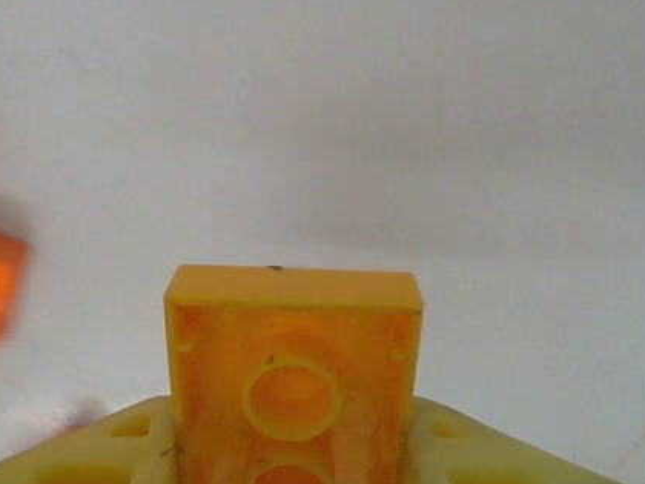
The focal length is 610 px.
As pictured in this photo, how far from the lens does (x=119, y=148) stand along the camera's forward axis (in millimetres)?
168

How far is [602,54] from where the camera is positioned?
157 mm

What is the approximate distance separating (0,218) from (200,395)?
0.129m

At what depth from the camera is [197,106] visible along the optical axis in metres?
0.165

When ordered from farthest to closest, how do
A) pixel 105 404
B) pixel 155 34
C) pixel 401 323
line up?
pixel 105 404, pixel 155 34, pixel 401 323

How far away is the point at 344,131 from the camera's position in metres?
0.164

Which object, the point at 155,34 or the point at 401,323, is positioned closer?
the point at 401,323

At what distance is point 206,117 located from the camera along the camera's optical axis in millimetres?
165

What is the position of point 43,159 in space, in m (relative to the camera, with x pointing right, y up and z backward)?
(-0.081, 0.024, -0.170)

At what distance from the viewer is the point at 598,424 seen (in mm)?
174

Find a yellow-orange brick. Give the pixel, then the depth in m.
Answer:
(294, 420), 0.076 m

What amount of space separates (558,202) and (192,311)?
0.122 meters

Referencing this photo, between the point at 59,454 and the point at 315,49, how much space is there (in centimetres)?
12.1

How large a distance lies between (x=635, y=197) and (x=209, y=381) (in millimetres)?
133

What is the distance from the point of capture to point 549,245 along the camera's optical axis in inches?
6.55

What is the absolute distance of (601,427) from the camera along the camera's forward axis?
17.5cm

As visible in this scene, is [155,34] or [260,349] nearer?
[260,349]

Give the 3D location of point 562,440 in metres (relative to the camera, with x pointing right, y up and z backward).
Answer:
(0.067, -0.056, -0.176)
